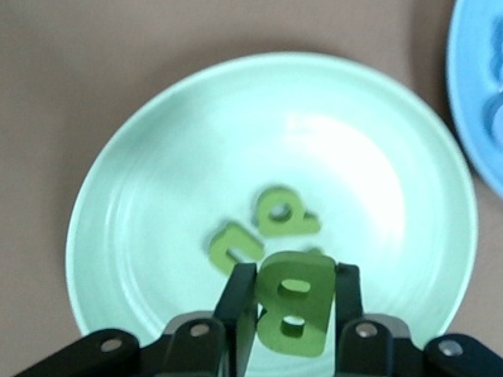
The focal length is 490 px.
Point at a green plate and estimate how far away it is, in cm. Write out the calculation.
Position in the image: (317, 124)
Edges: (77, 198), (474, 198)
Size in the image = 474 − 77 = 397 px
Actual size ≈ 18.5 cm
Distance from the camera = focal length × actual size ÷ size in the image = 490 × 18.5 ÷ 397 = 22.8 cm
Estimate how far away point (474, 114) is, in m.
0.258
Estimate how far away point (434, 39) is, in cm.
25.6
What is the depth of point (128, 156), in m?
0.215
